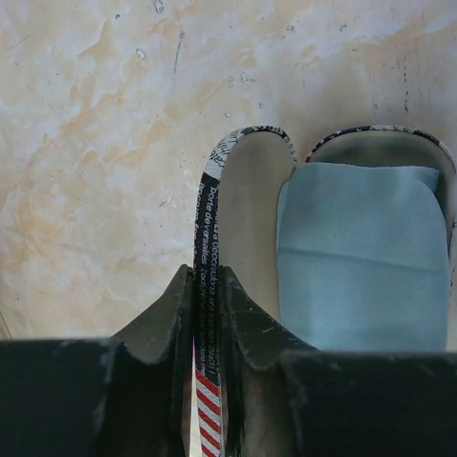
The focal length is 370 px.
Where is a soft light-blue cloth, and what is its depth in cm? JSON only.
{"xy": [365, 270], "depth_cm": 14.6}
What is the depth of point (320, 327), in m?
0.162
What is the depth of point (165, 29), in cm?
18.5
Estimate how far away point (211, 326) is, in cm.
12.5
